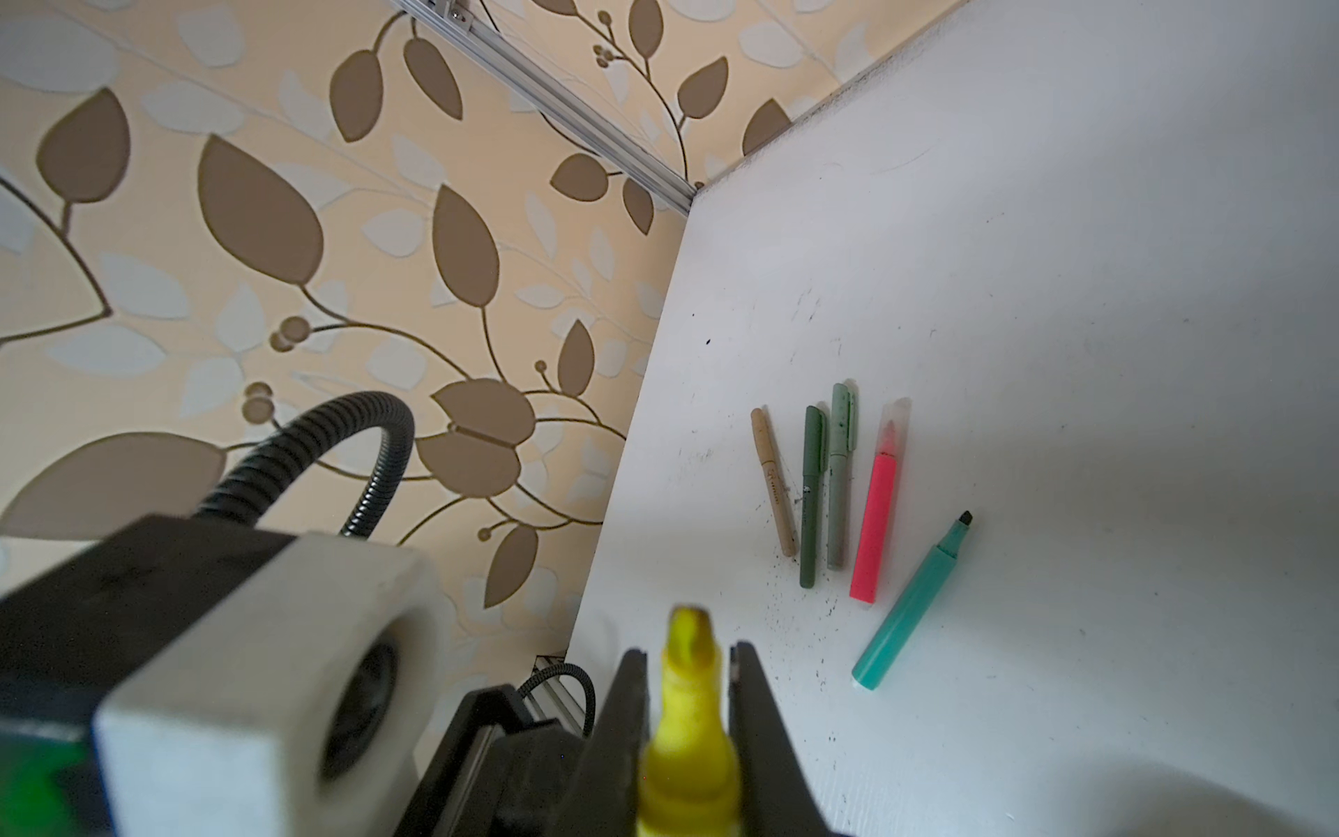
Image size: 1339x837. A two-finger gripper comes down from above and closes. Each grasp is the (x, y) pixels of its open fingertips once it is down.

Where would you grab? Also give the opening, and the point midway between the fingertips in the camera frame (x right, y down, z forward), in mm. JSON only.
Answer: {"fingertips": [[896, 580], [944, 624]], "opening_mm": 36, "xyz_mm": [142, 111, 287]}

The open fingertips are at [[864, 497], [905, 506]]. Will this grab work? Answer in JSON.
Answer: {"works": true}

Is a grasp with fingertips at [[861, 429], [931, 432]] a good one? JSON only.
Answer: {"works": false, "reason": "slips"}

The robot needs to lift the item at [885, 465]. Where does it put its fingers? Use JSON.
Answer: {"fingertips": [[860, 506], [906, 511]]}

